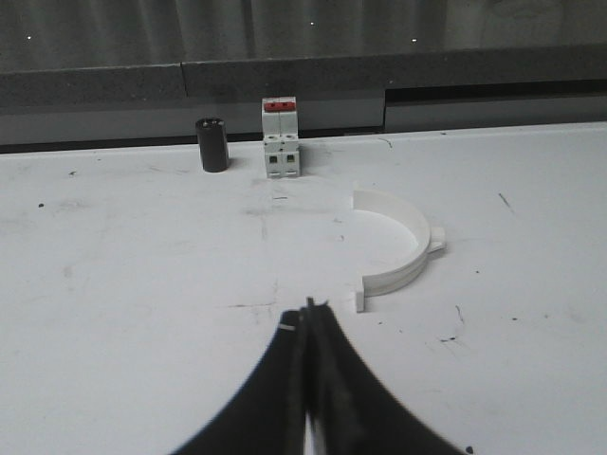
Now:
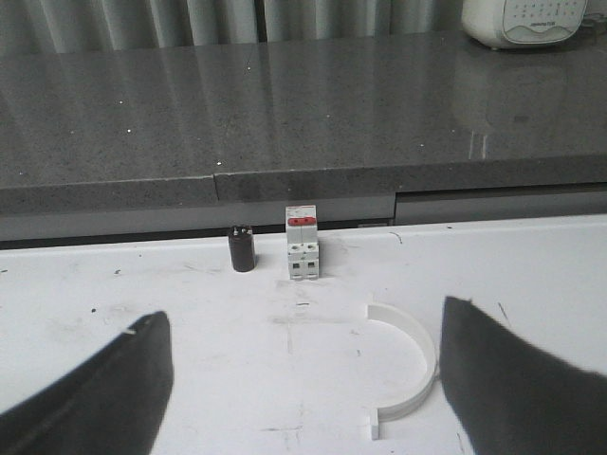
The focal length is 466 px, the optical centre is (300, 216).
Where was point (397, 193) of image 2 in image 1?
[387, 91]
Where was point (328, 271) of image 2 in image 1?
[310, 171]
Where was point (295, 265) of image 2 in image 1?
[272, 159]
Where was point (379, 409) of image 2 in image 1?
[365, 278]
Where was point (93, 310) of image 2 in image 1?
[41, 205]
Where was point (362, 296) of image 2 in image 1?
[347, 190]
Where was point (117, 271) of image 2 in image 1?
[71, 172]
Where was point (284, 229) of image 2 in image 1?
[261, 134]
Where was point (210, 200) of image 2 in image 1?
[177, 96]
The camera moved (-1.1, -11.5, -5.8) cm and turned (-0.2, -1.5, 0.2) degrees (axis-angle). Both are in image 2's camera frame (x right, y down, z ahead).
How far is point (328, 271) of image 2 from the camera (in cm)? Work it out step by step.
Same point in image 1: (310, 171)
Lens distortion: small
Without the rotation = (310, 171) rotated by (0.2, 1.5, -0.2) degrees = (322, 169)
Shift in y = 169 − 271 = -102 px
Pixels from centre = 169 − 216 = -47 px
Depth = (focal length × move down − pixels from centre × move ahead) ÷ shift = (466 × (-11.5) − (-47) × (-5.8)) ÷ (-102) = (-5359 − 272.6) ÷ (-102) = -5631.6 ÷ (-102) = 55.2 cm
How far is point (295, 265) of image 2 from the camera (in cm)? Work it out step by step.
Same point in image 1: (272, 159)
Lens distortion: small
Without the rotation = (272, 159) rotated by (0.2, 1.5, -0.2) degrees = (284, 157)
Shift in y = 157 − 265 = -108 px
Pixels from centre = 157 − 216 = -59 px
Depth = (focal length × move down − pixels from centre × move ahead) ÷ shift = (466 × (-11.5) − (-59) × (-5.8)) ÷ (-108) = (-5359 − 342.2) ÷ (-108) = -5701.2 ÷ (-108) = 52.8 cm
